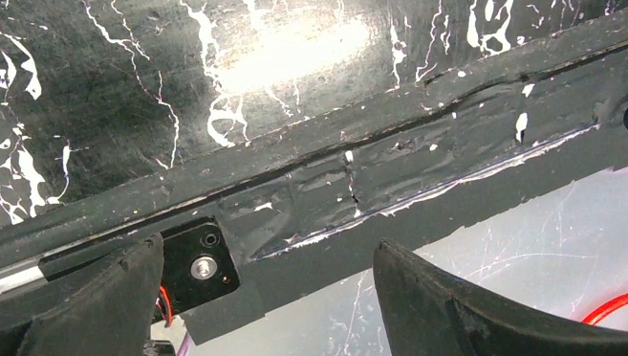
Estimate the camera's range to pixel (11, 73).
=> approx. 22 centimeters
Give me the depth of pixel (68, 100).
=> approx. 24 centimeters
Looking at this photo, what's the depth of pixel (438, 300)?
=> approx. 9 centimeters
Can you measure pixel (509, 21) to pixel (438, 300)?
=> approx. 31 centimeters
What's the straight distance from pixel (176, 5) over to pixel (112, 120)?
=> approx. 8 centimeters
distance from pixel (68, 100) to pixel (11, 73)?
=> approx. 3 centimeters
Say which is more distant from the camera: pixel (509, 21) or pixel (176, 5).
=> pixel (509, 21)
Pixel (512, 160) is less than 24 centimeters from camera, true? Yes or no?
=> no
